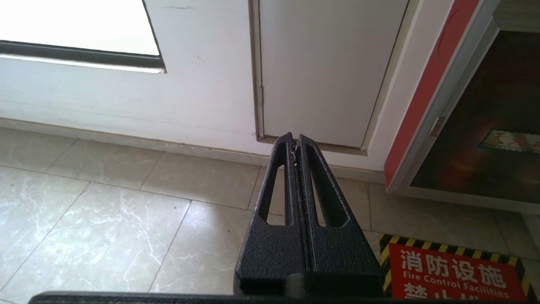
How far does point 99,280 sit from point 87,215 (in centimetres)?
35.5

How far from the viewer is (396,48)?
3.246 ft

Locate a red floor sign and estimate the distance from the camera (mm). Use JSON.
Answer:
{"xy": [455, 274], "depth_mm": 1129}

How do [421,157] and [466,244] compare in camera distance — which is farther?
[466,244]

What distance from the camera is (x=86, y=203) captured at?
1370mm

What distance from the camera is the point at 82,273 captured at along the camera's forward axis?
1.14 m

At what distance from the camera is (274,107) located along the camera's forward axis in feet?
4.20

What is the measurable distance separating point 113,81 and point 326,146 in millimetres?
1093

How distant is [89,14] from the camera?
1.17 metres

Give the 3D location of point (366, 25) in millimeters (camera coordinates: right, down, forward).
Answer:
(330, -454, 951)

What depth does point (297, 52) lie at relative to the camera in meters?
1.07

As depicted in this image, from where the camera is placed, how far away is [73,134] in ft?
5.50

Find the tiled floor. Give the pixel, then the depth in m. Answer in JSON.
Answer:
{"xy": [105, 219], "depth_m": 1.312}

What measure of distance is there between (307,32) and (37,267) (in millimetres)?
1469

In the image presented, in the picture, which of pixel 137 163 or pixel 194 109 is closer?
pixel 194 109

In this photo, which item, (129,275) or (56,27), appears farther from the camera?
(56,27)

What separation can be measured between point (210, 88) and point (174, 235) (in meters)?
0.69

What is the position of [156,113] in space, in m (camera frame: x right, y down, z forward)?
(-0.595, -0.218, 1.415)

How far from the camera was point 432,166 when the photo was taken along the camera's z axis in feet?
3.52
